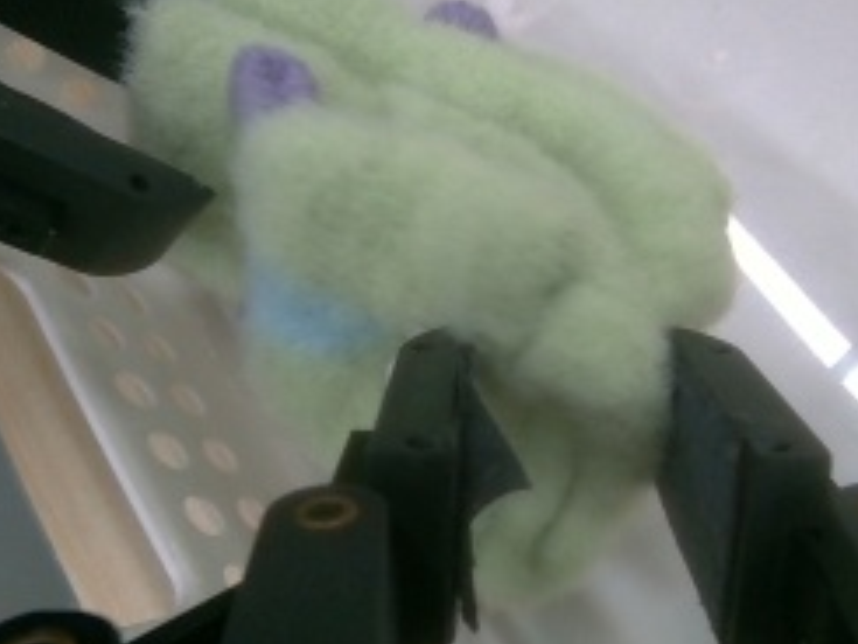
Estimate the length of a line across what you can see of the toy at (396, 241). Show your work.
Real span ≈ 7.0 cm
Endpoints: (265, 394), (552, 60)
Span in the image = √((552 - 265)² + (394 - 60)²) = 440 px
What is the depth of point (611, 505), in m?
0.096
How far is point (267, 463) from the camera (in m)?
0.178
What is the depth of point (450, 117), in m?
0.111
